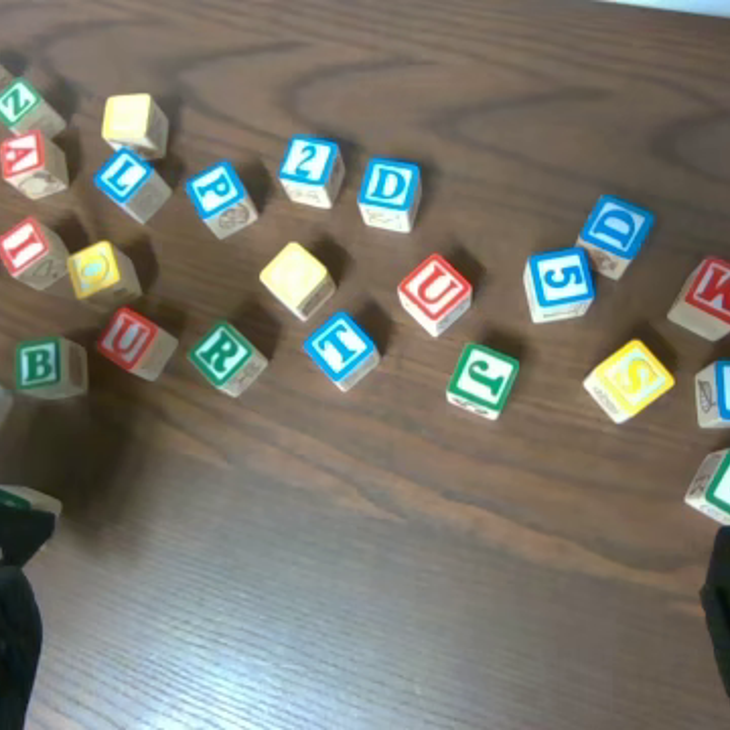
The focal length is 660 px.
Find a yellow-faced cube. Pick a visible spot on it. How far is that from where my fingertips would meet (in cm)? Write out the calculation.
Where the fingertips would meet: at (348, 603), depth ≈ 9.5 cm
Yellow-faced cube: at (629, 378), depth ≈ 33.4 cm
Ahead = object depth − fingertip depth = 33.4 − 9.5 = 23.9 cm
Right of the fingertips ≈ 14.2 cm
Down from the fingertips ≈ -2.6 cm
Straight-line distance = √(ahead² + right² + down²) = √(23.9² + 14.2² + (-2.6)²) = 27.9 cm
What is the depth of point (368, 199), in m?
0.380
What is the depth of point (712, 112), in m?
0.390
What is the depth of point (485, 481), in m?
0.363
